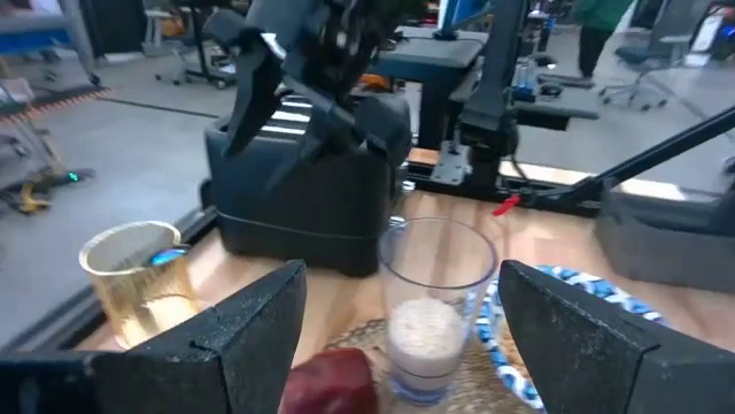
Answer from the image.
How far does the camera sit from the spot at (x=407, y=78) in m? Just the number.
0.96
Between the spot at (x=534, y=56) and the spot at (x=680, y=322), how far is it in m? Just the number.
1.09
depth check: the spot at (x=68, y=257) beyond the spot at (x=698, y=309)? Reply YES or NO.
YES
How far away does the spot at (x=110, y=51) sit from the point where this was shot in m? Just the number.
4.41
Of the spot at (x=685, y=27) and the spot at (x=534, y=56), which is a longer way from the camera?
spot at (x=685, y=27)
